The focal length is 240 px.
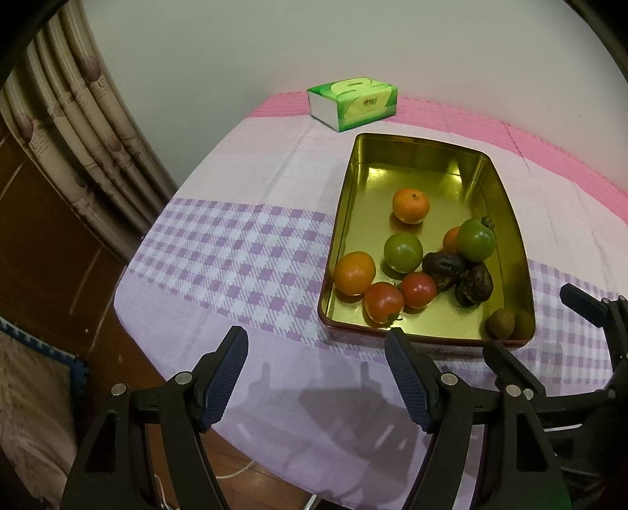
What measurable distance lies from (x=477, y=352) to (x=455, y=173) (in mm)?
226

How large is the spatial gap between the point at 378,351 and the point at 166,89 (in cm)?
89.9

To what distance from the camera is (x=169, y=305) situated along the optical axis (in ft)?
0.759

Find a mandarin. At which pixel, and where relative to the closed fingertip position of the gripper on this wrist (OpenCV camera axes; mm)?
[411,205], offset (95, -93, 87)

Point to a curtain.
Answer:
[79, 130]

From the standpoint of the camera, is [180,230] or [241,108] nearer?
[180,230]

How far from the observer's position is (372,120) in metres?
0.357

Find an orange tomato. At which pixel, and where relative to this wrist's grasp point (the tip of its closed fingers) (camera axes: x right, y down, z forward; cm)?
(354,273), offset (3.2, -2.8, 5.8)

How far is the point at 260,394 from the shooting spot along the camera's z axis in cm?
17.7

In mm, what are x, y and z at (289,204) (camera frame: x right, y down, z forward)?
(-29, -70, 275)

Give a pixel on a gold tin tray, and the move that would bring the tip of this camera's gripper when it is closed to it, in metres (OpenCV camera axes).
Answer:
(412,169), offset (0.129, -0.161, 0.151)

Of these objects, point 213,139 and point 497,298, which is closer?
point 497,298

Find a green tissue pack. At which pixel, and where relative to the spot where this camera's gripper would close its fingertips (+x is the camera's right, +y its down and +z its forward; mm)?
(353, 103), offset (62, -288, 183)

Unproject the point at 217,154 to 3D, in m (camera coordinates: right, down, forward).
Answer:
(-0.172, -0.195, 0.371)

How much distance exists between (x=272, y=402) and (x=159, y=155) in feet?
3.575

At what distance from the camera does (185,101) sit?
557 millimetres

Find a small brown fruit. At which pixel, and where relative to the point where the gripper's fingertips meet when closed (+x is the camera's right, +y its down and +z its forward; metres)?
[501, 323], offset (0.159, 0.014, 0.024)

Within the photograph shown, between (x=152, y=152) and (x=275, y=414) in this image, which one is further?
(x=152, y=152)

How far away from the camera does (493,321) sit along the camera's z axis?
16.4 cm

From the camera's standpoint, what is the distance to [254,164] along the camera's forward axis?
0.333m

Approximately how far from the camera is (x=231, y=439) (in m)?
0.156

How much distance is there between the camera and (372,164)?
292mm

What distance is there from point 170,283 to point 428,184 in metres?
0.333
